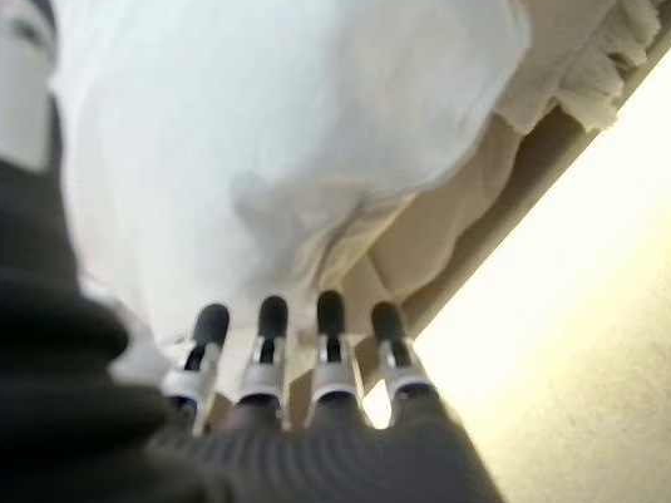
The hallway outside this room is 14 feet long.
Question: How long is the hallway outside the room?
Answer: 14 feet

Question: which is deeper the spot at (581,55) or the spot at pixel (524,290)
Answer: the spot at pixel (524,290)

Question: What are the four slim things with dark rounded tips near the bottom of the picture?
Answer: They are the fingers of a robotic hand.

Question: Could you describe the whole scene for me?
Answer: A dark robotic hand with four visible fingers is reaching toward a pile of pale, soft-looking material. The material lies beside a brownish edge that runs diagonally, and the area to the right is very brightly lit. The picture is somewhat blurry.

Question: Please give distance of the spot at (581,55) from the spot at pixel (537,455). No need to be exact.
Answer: 40 cm

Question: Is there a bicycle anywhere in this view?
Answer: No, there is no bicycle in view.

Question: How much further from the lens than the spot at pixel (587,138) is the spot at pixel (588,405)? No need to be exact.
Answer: 9 cm

